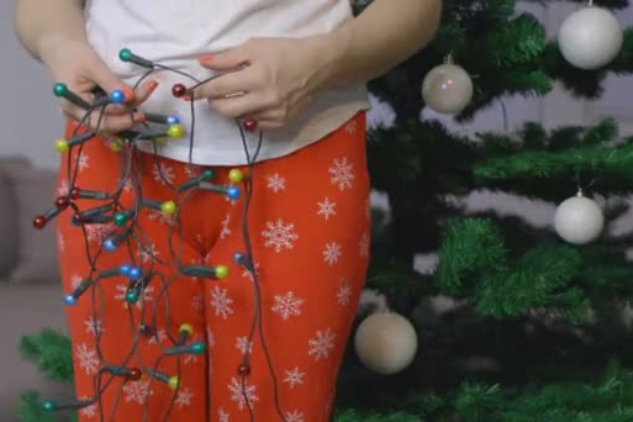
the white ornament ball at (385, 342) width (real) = 7.0 centimeters
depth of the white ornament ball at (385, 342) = 173.1 centimeters
